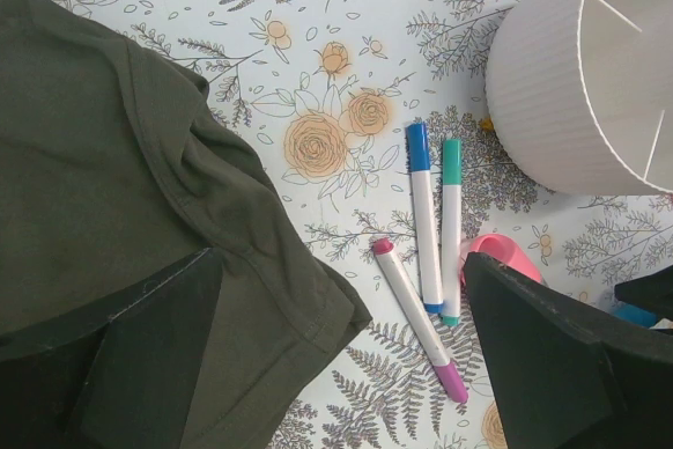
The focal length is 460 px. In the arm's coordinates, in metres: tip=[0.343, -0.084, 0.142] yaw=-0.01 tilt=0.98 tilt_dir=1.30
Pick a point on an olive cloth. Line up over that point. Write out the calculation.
Olive cloth: pixel (115, 173)
Where the gripper would land: (279, 248)
Offset right in the image ~ -0.078 m
Offset up in the image ~ 0.036 m
Image right, in the arm's axes = (cos(yaw), sin(yaw)) = (cos(-0.01), sin(-0.01)) = (1.000, -0.010)
Image up, in the arm's axes = (-sin(yaw), cos(yaw)) = (0.010, 1.000)
Move = offset right * image right + offset up * image up = -0.078 * (1.000, -0.010) + 0.036 * (0.010, 1.000) = (-0.078, 0.037) m
Goal = tip + move = (0.343, -0.084) + (-0.078, 0.037) = (0.265, -0.047) m
Length of the move = sqrt((-0.078)**2 + 0.037**2) = 0.086 m
Lined up before the move (within 0.02 m)? 0.086 >= 0.02, so no
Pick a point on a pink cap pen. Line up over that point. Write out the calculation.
Pink cap pen: pixel (390, 262)
Where the gripper would land: (279, 248)
Offset right in the image ~ 0.074 m
Offset up in the image ~ -0.009 m
Image right, in the arm's axes = (cos(yaw), sin(yaw)) = (cos(-0.01), sin(-0.01)) = (1.000, -0.010)
Image up, in the arm's axes = (-sin(yaw), cos(yaw)) = (0.010, 1.000)
Move = offset right * image right + offset up * image up = 0.074 * (1.000, -0.010) + (-0.009) * (0.010, 1.000) = (0.074, -0.010) m
Goal = tip + move = (0.343, -0.084) + (0.074, -0.010) = (0.417, -0.094) m
Length of the move = sqrt(0.074**2 + (-0.010)**2) = 0.075 m
Lined up before the move (within 0.02 m)? 0.075 >= 0.02, so no
